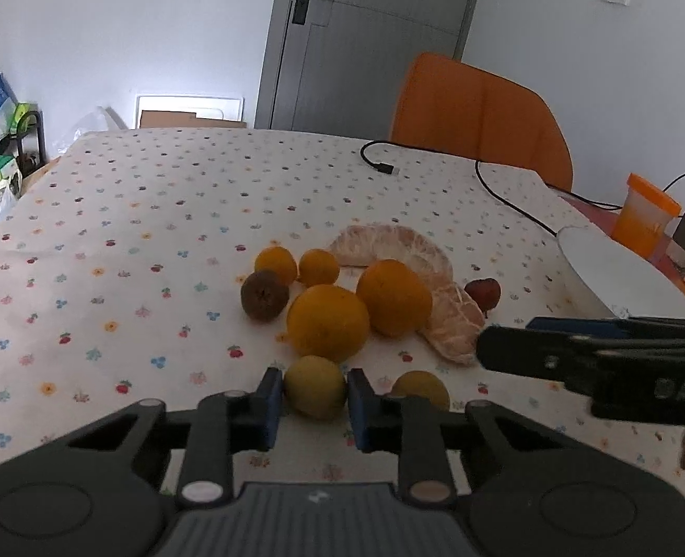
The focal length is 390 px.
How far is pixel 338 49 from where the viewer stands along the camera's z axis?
4.837 feet

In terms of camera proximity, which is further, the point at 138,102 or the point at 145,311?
the point at 138,102

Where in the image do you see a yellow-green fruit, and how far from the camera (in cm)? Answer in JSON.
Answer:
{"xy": [313, 386], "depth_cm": 14.8}

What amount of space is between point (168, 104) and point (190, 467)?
1.72 m

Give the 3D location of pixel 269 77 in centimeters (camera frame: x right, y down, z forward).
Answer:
(-30.0, -86.0, 148.2)

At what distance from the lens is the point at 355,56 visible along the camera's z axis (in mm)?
1510

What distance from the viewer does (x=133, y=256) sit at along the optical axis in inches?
8.74

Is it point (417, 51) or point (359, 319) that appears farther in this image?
point (417, 51)

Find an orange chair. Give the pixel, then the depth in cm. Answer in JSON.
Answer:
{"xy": [477, 114], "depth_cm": 76.5}

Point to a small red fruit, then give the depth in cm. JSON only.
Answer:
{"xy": [483, 292], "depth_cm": 24.7}

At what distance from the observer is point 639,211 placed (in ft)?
1.49

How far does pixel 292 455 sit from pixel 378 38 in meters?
1.76

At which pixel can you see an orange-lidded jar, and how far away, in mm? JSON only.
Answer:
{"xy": [642, 213], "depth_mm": 450}

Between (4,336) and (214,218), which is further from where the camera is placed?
(214,218)

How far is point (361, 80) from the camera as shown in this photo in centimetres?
158.5

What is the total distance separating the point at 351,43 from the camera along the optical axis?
4.822 feet

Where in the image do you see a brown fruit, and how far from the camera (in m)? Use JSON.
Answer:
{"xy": [265, 295], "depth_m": 0.196}

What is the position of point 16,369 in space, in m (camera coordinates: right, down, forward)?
(-0.155, 0.043, 0.134)

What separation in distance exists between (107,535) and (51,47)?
1.89 m

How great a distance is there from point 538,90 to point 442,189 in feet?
3.73

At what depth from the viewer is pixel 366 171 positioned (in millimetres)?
425

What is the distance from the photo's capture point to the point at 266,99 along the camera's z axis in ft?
5.04

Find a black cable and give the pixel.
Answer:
(515, 207)
